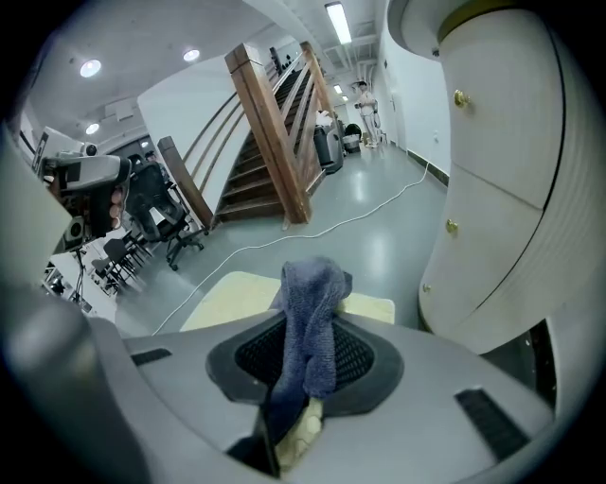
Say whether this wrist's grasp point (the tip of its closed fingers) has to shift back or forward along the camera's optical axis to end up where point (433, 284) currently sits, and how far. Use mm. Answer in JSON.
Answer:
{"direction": "forward", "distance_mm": 210}

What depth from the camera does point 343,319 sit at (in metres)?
0.084

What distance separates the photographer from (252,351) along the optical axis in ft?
0.199

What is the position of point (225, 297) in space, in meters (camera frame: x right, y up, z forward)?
(-0.109, -0.076, 0.169)

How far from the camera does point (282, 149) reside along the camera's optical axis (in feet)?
2.607

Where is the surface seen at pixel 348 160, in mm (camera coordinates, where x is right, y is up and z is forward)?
(798, 1551, 2502)

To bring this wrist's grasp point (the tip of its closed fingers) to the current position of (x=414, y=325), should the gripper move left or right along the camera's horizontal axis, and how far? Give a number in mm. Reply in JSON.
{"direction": "right", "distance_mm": 378}

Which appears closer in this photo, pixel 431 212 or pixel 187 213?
pixel 431 212

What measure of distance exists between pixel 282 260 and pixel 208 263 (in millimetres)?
763

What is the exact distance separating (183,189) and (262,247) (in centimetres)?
139.1

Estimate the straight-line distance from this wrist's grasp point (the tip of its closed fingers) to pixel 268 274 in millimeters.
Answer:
751

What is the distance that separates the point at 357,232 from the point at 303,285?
2.723 ft

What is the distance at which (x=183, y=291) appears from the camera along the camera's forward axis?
2.994 feet

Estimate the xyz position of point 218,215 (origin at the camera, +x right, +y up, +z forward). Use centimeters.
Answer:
(-119.0, 34.0, 172.0)

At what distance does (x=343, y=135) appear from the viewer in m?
2.980

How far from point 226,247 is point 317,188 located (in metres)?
1.203

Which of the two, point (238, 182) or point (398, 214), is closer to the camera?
point (398, 214)

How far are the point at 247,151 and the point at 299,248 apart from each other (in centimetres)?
194.5

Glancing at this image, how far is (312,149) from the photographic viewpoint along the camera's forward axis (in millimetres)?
1617

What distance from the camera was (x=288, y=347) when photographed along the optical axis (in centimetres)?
8.1

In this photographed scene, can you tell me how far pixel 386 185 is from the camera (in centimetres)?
123.1

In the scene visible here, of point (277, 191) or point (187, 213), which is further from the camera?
point (187, 213)

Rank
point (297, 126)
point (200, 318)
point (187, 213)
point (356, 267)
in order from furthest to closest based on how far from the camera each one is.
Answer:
point (187, 213)
point (297, 126)
point (356, 267)
point (200, 318)

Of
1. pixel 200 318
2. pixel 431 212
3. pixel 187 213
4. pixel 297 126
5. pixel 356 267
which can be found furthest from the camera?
pixel 187 213

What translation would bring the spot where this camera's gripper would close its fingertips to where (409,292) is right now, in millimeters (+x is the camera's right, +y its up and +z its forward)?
(412, -155, 376)

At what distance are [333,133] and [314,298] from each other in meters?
2.441

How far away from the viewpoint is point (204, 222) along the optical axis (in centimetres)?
166.6
